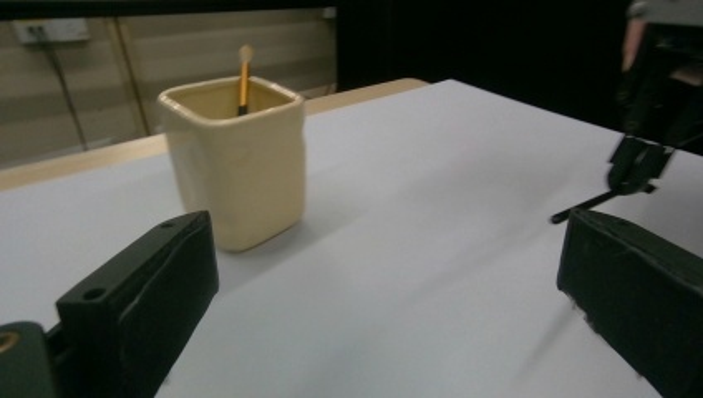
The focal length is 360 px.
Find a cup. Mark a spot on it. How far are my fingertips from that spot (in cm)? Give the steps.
Where the fingertips would meet: at (382, 222), depth ≈ 11.4 cm
Cup: at (236, 166), depth ≈ 23.5 cm
Forward = object depth - fingertip depth = 23.5 - 11.4 = 12.1 cm
Right of the fingertips ≈ -8.5 cm
Down from the fingertips ≈ -2.8 cm
Distance = sqrt(forward^2 + right^2 + down^2) = sqrt(12.1^2 + (-8.5)^2 + (-2.8)^2) = 15.0 cm
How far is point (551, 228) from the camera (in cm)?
33.5
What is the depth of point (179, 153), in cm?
25.2
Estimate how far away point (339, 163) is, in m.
0.413
